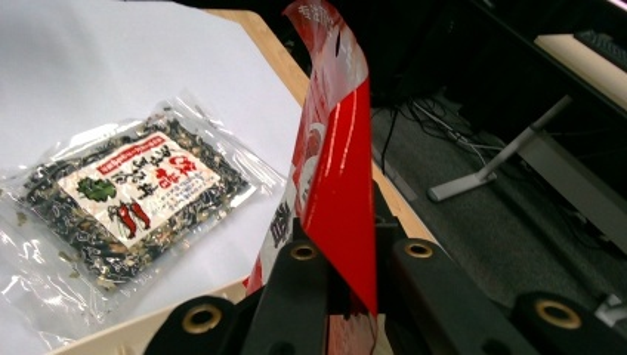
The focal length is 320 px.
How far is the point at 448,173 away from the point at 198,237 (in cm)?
157.6

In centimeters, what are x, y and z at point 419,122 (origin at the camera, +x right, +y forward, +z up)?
(62.1, 187.9, 32.5)

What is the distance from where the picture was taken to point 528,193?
5.863 feet

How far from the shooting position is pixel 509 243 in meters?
1.49

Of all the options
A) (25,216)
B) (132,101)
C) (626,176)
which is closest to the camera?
(25,216)

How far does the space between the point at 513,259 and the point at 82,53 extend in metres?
1.67

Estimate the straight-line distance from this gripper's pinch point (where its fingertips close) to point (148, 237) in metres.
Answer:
0.26

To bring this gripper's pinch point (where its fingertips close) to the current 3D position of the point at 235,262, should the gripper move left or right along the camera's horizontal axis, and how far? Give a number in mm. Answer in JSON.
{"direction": "left", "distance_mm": 89}

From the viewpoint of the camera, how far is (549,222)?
1681mm

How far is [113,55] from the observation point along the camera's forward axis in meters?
0.46

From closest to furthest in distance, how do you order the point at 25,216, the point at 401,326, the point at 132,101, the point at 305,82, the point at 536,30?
the point at 401,326 < the point at 25,216 < the point at 132,101 < the point at 305,82 < the point at 536,30

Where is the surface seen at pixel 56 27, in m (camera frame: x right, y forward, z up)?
(-0.367, 0.458, 0.216)

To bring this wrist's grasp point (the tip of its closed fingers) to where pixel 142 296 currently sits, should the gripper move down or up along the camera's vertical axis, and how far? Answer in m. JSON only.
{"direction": "down", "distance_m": 0.099}

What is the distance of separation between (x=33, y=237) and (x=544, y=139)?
1.71m

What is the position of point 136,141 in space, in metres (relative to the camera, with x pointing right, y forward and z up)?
(-0.203, 0.368, 0.042)

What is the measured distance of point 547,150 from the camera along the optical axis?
1.40m

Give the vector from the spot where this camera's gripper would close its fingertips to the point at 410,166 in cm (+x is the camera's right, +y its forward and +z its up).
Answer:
(47.7, 149.6, 6.3)

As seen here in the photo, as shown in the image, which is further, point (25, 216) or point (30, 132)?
point (30, 132)

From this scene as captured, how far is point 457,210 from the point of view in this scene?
151.8cm

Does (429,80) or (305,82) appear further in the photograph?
(429,80)

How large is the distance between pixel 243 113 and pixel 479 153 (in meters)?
1.76

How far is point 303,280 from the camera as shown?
0.212ft

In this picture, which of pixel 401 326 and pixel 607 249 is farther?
pixel 607 249

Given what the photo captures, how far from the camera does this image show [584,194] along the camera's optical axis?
135.5 centimetres

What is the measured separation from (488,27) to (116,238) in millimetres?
1058

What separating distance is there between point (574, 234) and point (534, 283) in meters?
0.54

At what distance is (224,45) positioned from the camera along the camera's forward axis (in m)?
0.56
